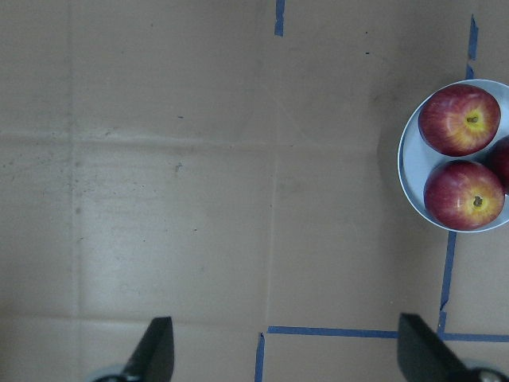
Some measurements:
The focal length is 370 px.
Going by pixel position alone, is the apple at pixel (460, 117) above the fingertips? Yes.
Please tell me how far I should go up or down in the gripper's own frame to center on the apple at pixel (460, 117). Up: 10.9 cm.
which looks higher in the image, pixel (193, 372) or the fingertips The fingertips.
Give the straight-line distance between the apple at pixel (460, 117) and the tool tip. 33.1 cm.
